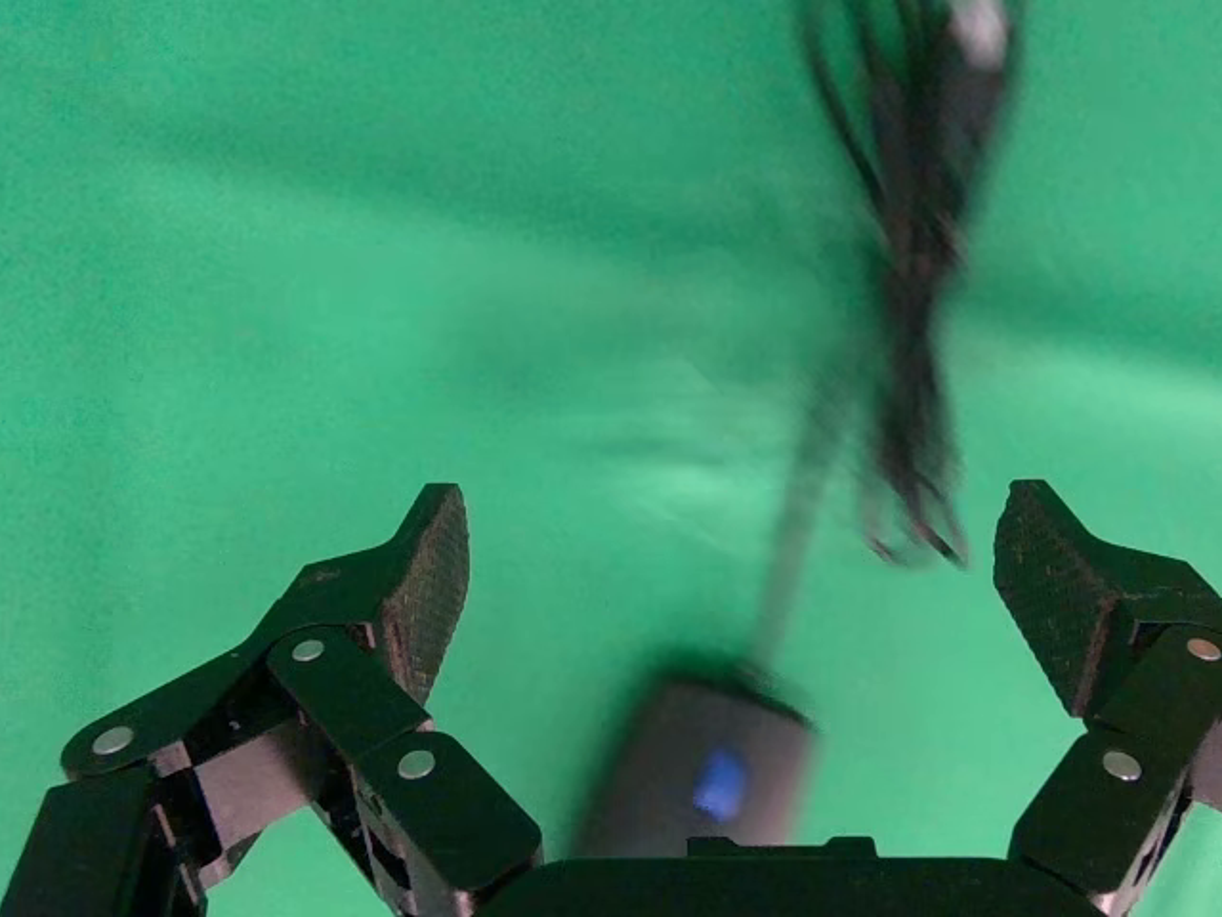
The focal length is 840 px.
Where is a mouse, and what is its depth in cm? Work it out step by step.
Location: (709, 765)
Edge pixels: (610, 765), (808, 765)
Apparent size = 808 - 610 = 198 px
Actual size: about 5.8 cm
Depth = focal length * actual size / apparent size = 840 * 5.8 / 198 = 24.6 cm
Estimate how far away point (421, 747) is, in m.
0.082
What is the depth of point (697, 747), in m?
0.239
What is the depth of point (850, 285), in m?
0.211
